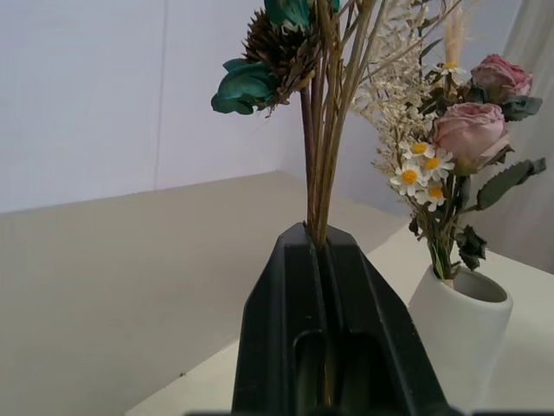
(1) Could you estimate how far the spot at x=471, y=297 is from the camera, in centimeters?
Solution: 25.6 cm
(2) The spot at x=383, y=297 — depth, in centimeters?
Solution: 6.8 cm
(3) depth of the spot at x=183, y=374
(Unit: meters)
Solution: 0.297 m
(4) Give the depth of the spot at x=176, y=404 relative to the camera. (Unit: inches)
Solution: 10.6 in
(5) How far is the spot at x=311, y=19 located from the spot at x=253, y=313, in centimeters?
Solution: 7.0 cm
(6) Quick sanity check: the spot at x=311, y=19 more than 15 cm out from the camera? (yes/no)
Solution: No
